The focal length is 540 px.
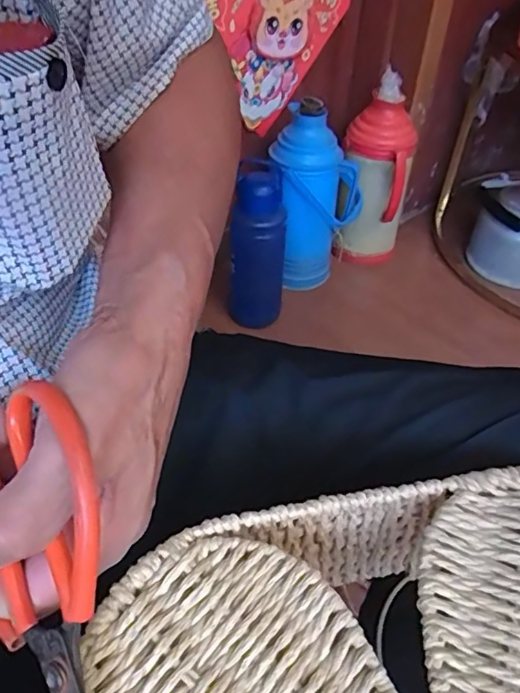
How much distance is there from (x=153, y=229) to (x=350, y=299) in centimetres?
95.3

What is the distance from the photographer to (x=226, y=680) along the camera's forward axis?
0.733 feet

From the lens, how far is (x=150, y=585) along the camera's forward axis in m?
0.24

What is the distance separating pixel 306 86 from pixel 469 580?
115.3cm

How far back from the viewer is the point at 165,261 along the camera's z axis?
25.1 centimetres

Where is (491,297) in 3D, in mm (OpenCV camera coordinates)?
(509, -109, 1188)

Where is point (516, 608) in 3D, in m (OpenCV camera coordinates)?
(0.115, 0.118, 0.242)

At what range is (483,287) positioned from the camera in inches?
47.31

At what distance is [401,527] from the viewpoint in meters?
0.32

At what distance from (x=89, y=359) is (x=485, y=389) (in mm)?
240

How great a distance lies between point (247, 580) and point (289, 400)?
13.2cm

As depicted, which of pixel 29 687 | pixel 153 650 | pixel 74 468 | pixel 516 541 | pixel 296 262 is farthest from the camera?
pixel 296 262

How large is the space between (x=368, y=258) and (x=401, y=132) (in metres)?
0.31

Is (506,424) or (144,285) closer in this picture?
(144,285)

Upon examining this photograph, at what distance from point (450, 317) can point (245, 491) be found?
0.97m

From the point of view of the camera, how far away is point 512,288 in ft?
4.00

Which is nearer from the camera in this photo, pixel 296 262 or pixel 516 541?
pixel 516 541

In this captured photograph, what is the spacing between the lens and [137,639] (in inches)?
9.05

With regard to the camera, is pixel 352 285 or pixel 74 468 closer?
pixel 74 468

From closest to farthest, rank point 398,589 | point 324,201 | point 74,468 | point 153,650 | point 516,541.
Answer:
point 74,468, point 153,650, point 516,541, point 398,589, point 324,201

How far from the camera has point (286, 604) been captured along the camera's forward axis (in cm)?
24.4

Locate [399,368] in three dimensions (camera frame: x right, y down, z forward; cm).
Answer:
(9.2, 1.5, 35.8)

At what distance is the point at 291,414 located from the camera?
0.35 m
